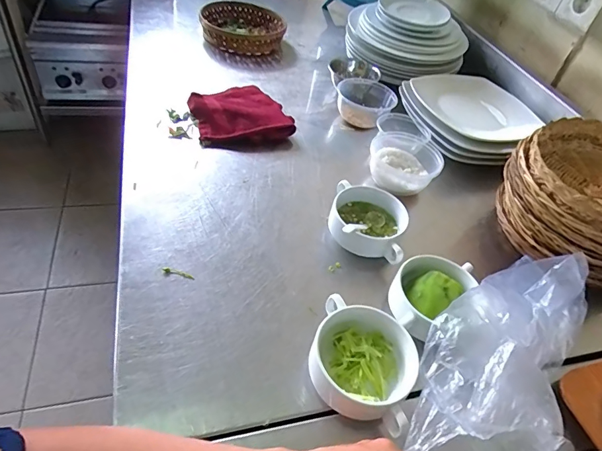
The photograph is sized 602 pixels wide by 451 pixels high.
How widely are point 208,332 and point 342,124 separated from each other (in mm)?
520

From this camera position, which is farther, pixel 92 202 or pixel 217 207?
pixel 92 202

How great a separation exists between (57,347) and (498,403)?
129.4 centimetres

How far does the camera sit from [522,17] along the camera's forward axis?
916 mm

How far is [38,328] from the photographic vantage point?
129.5 centimetres

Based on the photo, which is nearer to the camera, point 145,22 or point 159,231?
point 159,231

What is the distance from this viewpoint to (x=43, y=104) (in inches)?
66.64

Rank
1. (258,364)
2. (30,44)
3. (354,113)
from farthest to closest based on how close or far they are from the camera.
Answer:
(30,44)
(354,113)
(258,364)

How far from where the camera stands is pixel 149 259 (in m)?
0.499

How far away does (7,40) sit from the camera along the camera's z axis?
1436mm

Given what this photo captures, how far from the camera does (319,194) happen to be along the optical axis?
63.6 centimetres

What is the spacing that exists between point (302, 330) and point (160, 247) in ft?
0.678

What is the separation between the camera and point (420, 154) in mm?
738

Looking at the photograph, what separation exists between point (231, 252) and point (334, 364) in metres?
0.194

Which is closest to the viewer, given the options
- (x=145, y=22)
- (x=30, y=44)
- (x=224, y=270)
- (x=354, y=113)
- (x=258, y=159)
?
(x=224, y=270)

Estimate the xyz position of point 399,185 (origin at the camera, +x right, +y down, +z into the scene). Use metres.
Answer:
(0.153, -0.062, 0.641)

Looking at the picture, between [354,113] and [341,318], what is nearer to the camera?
[341,318]

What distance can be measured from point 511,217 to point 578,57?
1.474 ft

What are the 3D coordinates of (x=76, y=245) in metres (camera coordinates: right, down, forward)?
(-0.817, 0.073, 1.498)

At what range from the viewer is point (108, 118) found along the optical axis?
6.048 ft

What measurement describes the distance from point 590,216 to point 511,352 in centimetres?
24.3

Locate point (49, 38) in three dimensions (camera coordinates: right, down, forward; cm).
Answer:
(-99.7, -74.5, 163.5)

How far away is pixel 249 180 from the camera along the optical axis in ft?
2.072
